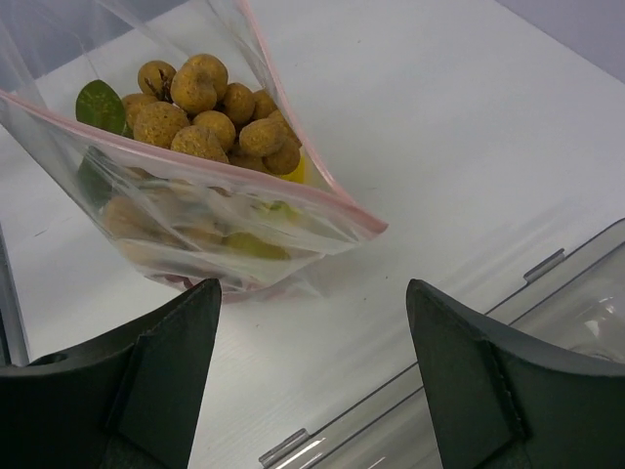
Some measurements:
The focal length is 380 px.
Let me know the depth of the surface at <442, 67>. Answer in a sentence. -> From the look of it, the surface at <442, 67> is 18.7 inches from the camera.
Where along the depth axis is the surface at <560, 319>, counting from the camera? Answer in a sentence. -> The camera sees the surface at <560, 319> at a depth of 13.0 inches.
Quick one: depth of the surface at <375, 320>? Answer in a sentence. -> The surface at <375, 320> sits 14.0 inches from the camera.
is the surface at <216, 339> nearer to camera compared to the surface at <386, 428> -> Nope
Tell me if the surface at <328, 431> is beyond 18 inches from the camera. -> Nope
Work out how far the surface at <278, 409> is from the camera's viewpoint. Answer in a sentence. -> The depth of the surface at <278, 409> is 13.1 inches.
Distance between the surface at <328, 431> and the surface at <560, 319> please
Answer in a sentence. -> The distance from the surface at <328, 431> to the surface at <560, 319> is 8.8 inches.
